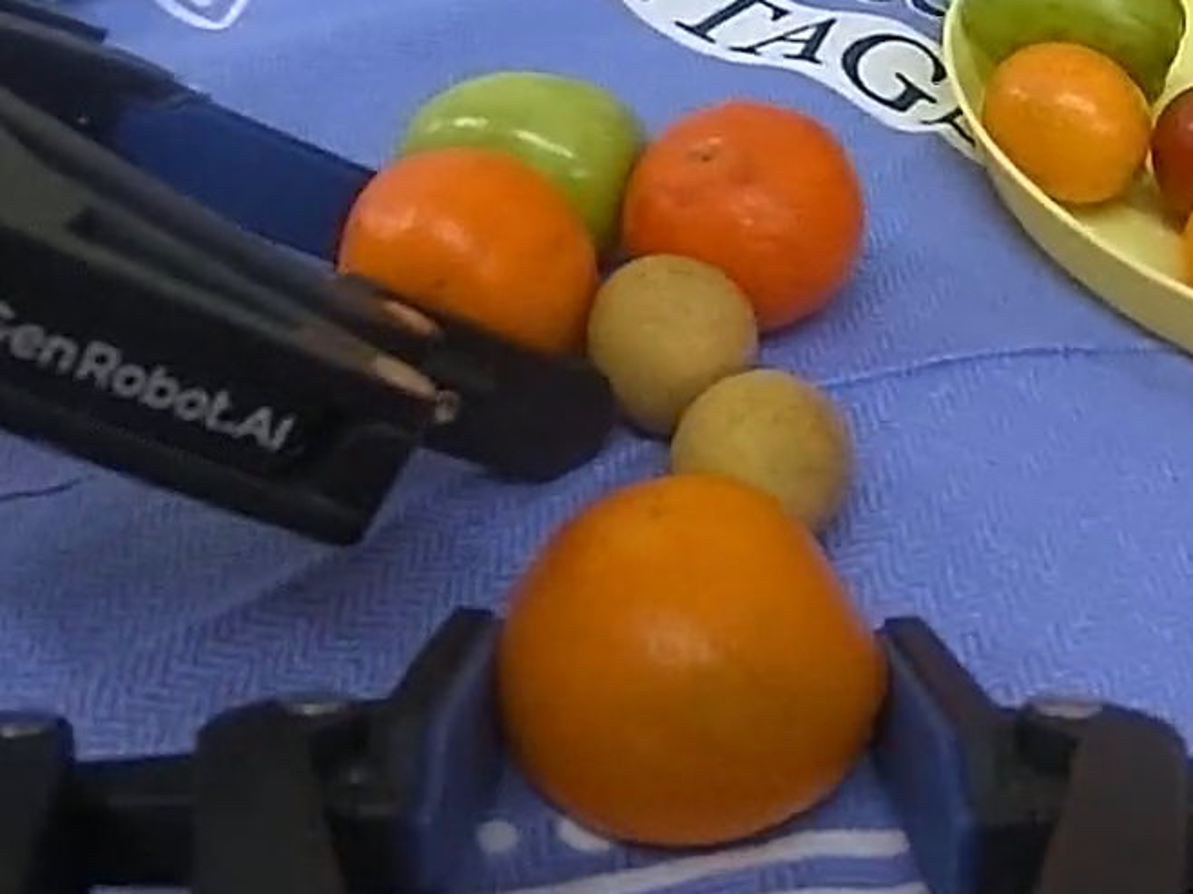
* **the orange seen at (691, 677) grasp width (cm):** 4
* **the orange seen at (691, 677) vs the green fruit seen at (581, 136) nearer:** orange
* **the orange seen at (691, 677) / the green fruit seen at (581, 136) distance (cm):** 13
